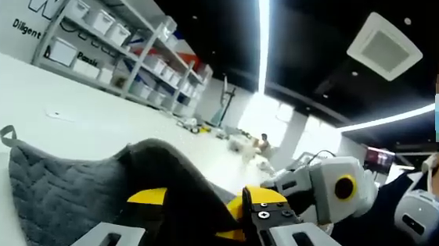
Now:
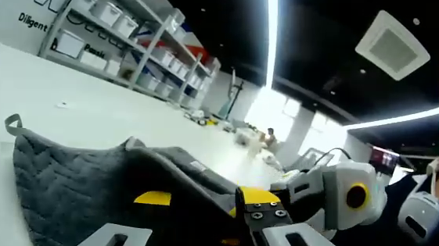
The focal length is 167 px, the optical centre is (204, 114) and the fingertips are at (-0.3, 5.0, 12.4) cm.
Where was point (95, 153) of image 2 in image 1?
[89, 164]
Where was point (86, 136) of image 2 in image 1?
[79, 147]
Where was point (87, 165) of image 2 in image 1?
[81, 176]
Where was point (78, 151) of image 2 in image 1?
[72, 162]
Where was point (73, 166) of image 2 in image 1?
[67, 177]
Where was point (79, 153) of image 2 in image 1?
[73, 164]
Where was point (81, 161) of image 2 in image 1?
[75, 172]
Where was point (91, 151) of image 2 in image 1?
[85, 162]
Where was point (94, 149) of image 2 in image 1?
[88, 160]
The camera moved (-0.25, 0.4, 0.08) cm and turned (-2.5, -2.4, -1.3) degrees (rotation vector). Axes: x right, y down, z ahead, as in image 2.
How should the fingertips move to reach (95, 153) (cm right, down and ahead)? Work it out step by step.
In image 1: (89, 164)
Lens distortion: too large to triangulate
Estimated depth ≈ 17.5 cm
Right of the camera ≈ -13.9 cm
Down from the camera ≈ 4.9 cm
Offset = (right, down, depth) − fingertips = (-13.9, 4.9, 17.5) − (-0.3, 5.0, 12.4) = (-13.6, -0.1, 5.1) cm
Between the fingers? no
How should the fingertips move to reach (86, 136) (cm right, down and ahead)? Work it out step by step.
In image 1: (79, 147)
Lens distortion: too large to triangulate
Estimated depth ≈ 22.0 cm
Right of the camera ≈ -19.2 cm
Down from the camera ≈ 3.5 cm
Offset = (right, down, depth) − fingertips = (-19.2, 3.5, 22.0) − (-0.3, 5.0, 12.4) = (-18.9, -1.5, 9.6) cm
Between the fingers? no
